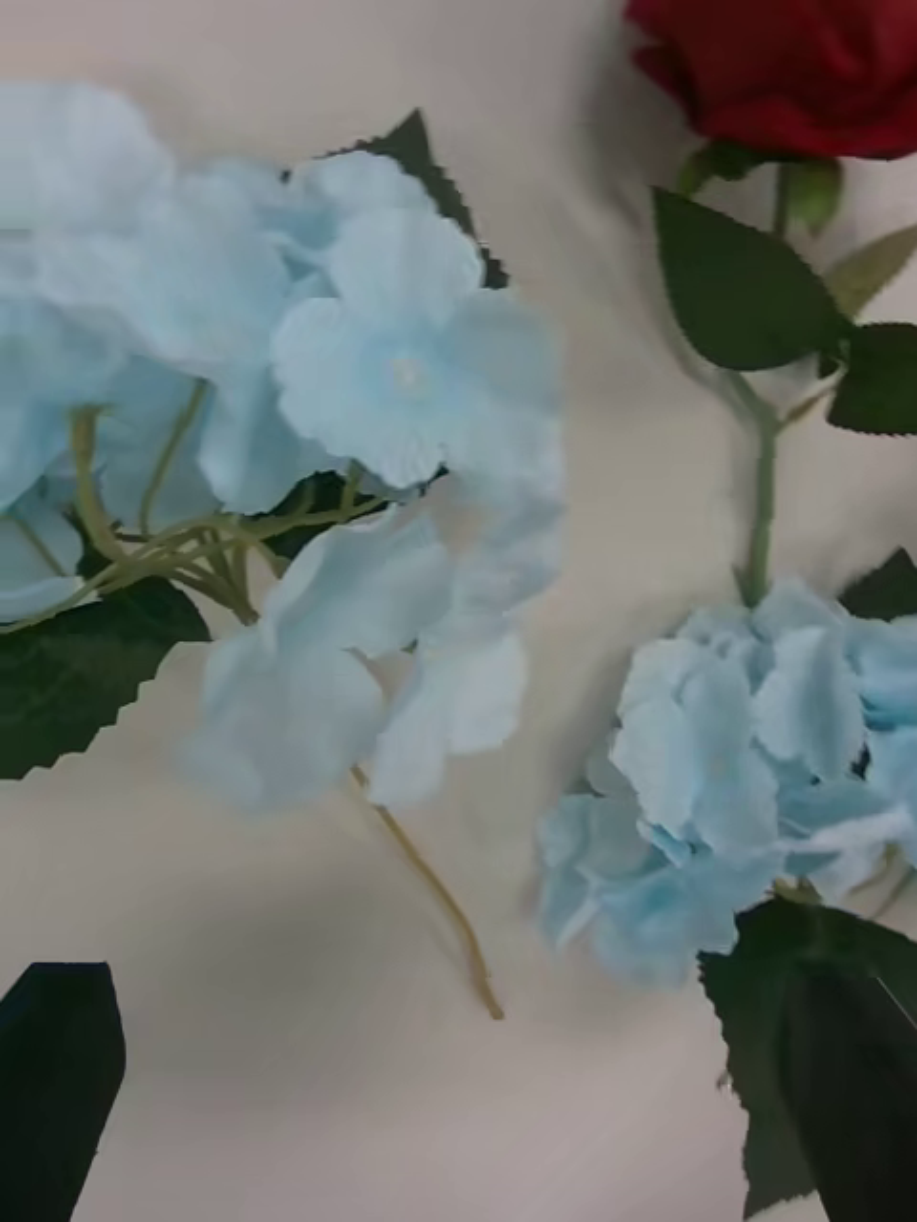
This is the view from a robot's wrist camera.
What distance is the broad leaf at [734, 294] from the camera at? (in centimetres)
Estimated at 21.0 centimetres.
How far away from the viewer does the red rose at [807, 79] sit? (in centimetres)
Depth: 16.5 centimetres.
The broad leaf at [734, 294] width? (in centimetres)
Looks like 5.8 centimetres.
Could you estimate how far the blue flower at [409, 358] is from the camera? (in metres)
The depth is 0.123 metres.
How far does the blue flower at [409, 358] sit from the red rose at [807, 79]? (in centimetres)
My estimate is 12.3 centimetres.
